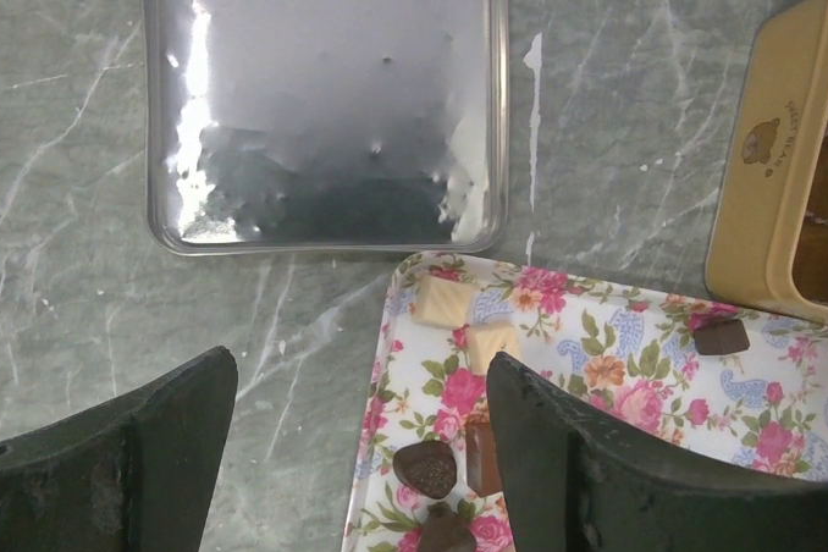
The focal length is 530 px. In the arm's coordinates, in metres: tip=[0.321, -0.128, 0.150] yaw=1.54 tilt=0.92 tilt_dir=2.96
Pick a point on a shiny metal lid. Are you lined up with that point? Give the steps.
Shiny metal lid: pixel (329, 122)
Spot straight below the gripper: (318, 333)
Error right in the picture ≈ 0.003 m
Error up in the picture ≈ 0.112 m
Picture right, in the arm's axes = (cos(yaw), sin(yaw)) = (cos(1.54), sin(1.54)) = (0.031, 1.000)
Picture up, in the arm's axes = (-sin(yaw), cos(yaw)) = (-1.000, 0.031)
Move = error right × picture right + error up × picture up = 0.003 × (0.031, 1.000) + 0.112 × (-1.000, 0.031) = (-0.112, 0.006) m
Target = tip + move = (0.321, -0.128) + (-0.112, 0.006) = (0.209, -0.122) m
Distance to move = √((-0.112)² + 0.006²) = 0.112 m
Lined up (within 0.02 m)? 0.112 ≥ 0.02, so no
